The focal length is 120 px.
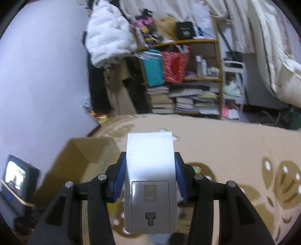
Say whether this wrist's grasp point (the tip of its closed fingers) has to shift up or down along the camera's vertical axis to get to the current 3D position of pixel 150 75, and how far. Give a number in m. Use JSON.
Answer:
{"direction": "up", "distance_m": 0.450}

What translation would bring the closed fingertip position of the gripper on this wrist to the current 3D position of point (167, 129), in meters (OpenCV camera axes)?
(0.058, -0.020, 0.265)

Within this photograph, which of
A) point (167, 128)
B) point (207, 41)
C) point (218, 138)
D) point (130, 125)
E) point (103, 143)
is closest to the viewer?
point (103, 143)

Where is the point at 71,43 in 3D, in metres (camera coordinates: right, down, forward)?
(-0.830, -0.857, 0.776)

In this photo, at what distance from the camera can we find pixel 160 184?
0.099 metres

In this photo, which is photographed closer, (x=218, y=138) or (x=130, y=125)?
(x=218, y=138)

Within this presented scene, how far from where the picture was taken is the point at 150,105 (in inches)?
45.21

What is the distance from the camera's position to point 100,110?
1029 mm

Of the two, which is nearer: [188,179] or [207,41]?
[188,179]

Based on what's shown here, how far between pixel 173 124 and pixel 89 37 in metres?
0.842

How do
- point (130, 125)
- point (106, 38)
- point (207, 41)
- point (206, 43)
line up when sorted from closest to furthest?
point (130, 125) → point (106, 38) → point (207, 41) → point (206, 43)

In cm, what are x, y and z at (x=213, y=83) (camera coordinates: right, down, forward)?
(55.5, -36.3, 86.1)

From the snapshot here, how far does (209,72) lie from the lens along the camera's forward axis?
33.81 inches

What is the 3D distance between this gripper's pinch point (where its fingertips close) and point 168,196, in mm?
50

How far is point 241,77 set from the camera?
2.635 ft

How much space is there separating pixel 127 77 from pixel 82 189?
1094 millimetres

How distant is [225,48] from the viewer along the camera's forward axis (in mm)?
768

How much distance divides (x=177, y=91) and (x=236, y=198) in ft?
3.434

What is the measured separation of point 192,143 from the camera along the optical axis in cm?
31.3

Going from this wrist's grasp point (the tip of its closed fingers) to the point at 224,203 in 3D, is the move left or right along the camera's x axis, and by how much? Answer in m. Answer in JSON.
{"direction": "right", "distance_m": 0.050}

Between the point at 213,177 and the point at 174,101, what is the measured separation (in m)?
0.924

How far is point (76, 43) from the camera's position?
2.688 feet

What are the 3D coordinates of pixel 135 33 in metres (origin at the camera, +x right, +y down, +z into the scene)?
(-0.127, -0.762, 0.749)

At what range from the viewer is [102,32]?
576 mm

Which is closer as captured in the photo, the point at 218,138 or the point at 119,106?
the point at 218,138

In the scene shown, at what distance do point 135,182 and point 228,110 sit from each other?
111.3 centimetres

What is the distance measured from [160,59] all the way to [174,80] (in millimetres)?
206
